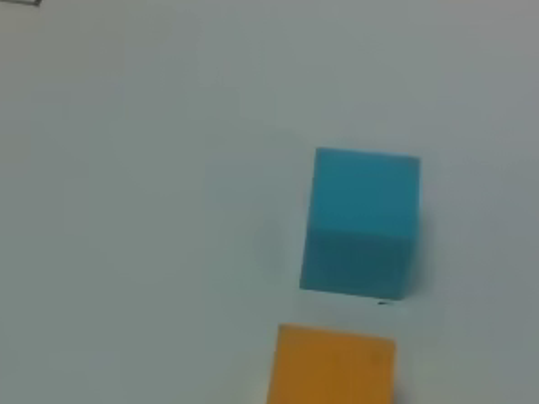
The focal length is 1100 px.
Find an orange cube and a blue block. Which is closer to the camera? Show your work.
Orange cube: pixel (333, 386), depth ≈ 35.4 cm
Blue block: pixel (363, 196), depth ≈ 39.9 cm
Comparison: 35.4 < 39.9
Closer: orange cube
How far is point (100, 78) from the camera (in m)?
0.495
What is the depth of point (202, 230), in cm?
44.4
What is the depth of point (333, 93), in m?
0.498
